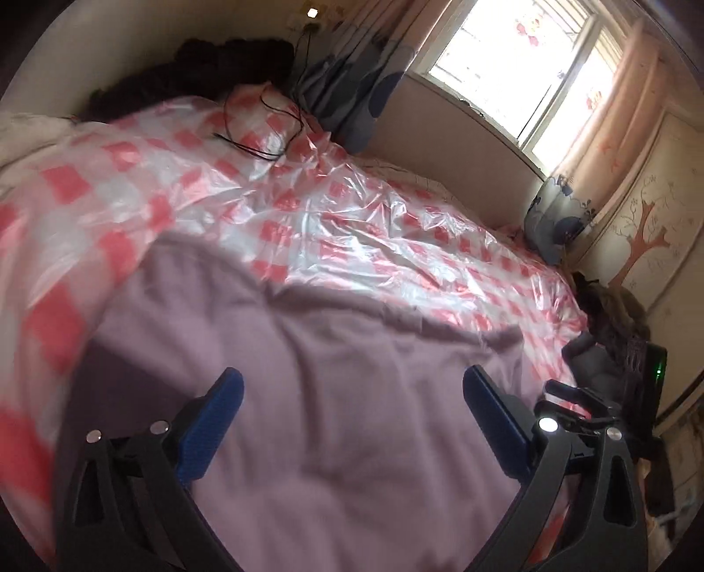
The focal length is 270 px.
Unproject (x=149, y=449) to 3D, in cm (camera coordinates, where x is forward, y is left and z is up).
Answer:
(4.9, 5.5, -4.2)

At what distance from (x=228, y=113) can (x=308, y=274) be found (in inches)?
17.73

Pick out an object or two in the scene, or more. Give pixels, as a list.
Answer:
- lilac garment (334, 378)

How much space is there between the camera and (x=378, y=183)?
2.544 feet

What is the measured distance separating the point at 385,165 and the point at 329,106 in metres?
0.30

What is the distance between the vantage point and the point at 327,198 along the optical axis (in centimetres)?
59.7

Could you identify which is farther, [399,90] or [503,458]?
[399,90]

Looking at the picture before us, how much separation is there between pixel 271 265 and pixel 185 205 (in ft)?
0.56

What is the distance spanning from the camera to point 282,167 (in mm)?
561

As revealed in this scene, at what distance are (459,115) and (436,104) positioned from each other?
112 millimetres

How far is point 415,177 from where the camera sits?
3.101ft

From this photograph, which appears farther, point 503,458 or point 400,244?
point 400,244

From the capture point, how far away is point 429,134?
0.93m

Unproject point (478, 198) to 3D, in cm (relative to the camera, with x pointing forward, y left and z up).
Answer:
(113.2, -60.0, 45.6)

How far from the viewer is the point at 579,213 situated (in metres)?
1.02

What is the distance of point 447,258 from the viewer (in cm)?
70.3

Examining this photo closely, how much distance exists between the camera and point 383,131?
35.48 inches

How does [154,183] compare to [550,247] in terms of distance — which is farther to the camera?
[550,247]
